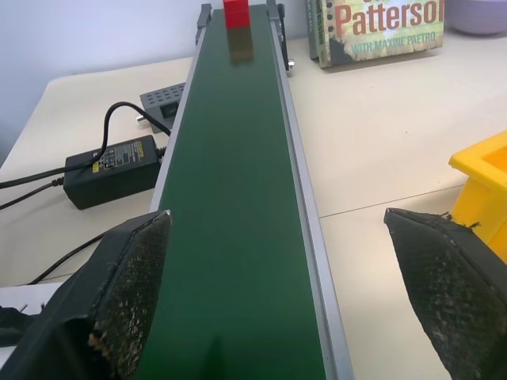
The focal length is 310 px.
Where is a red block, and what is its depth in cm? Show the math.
Location: (234, 19)
Opposite edges: (226, 20), (249, 19)
Apparent size = √((249 − 226)² + (20 − 19)²) = 23 px
True size ≈ 3.1 cm
Depth = focal length × true size ÷ apparent size = 310 × 3.1 ÷ 23 = 41.8 cm
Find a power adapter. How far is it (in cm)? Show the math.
Location: (127, 169)
Opposite edges: (105, 153), (119, 198)
Apparent size = √((119 − 105)² + (198 − 153)²) = 47 px
True size ≈ 4.9 cm
Depth = focal length × true size ÷ apparent size = 310 × 4.9 ÷ 47 = 32.3 cm
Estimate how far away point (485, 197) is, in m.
0.178
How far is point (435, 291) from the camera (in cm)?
7.5
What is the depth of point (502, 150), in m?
0.187
